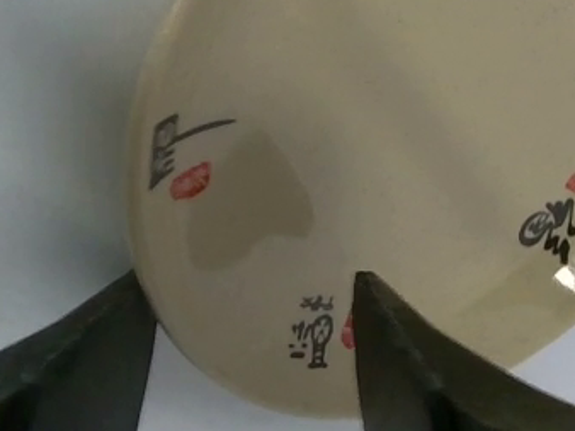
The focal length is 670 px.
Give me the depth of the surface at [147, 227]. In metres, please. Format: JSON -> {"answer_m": 0.132}
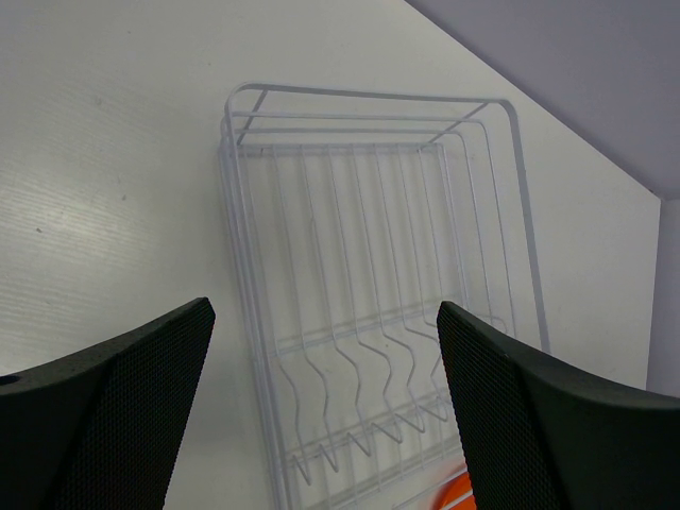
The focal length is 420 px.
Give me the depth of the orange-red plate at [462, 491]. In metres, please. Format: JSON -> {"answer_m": 0.496}
